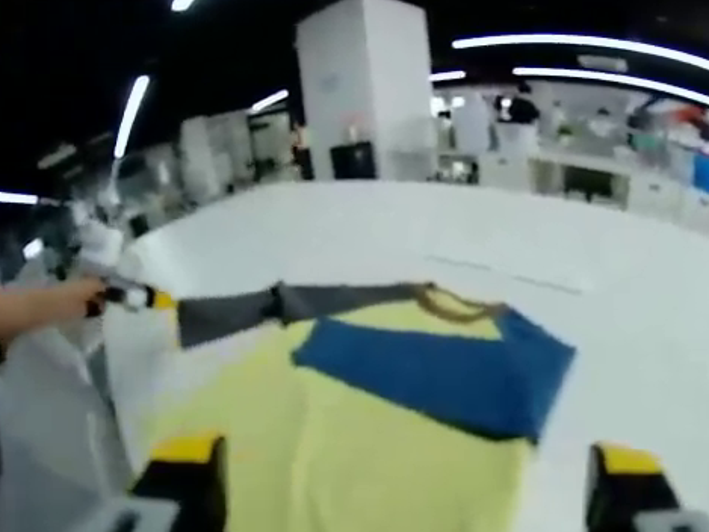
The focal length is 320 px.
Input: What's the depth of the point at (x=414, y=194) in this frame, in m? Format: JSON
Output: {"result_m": 1.065}
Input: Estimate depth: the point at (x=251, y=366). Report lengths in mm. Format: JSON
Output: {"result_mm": 366}
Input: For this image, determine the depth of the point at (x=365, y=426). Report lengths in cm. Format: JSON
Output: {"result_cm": 26.1}
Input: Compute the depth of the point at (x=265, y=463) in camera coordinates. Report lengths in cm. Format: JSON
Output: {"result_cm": 23.8}
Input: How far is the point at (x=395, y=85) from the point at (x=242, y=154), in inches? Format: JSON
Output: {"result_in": 161.0}
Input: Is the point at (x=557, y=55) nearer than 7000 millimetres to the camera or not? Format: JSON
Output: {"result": true}
